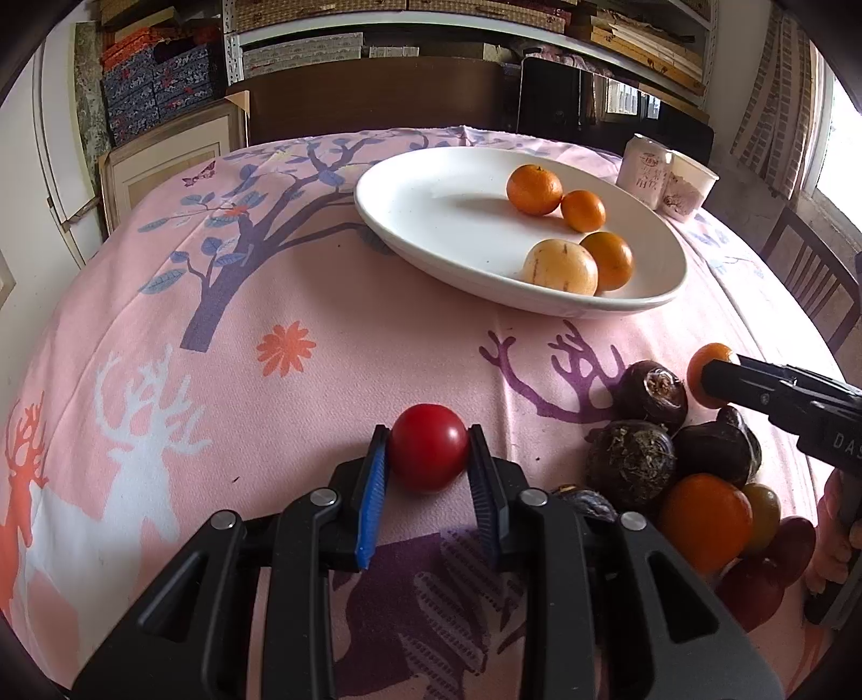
(1) Which way, left or right in the camera's view, would the pale yellow fruit @ x=560, y=267 move if kicked on the side turned away from the red tomato @ x=428, y=454?
a: left
b: right
Solution: a
(2) Suppose someone exchanges the positions of the red tomato @ x=428, y=454 and the pale yellow fruit @ x=560, y=267; where would the pale yellow fruit @ x=560, y=267 sit relative to the red tomato @ x=428, y=454 in the photo, right or left?
a: left
b: right
Solution: a
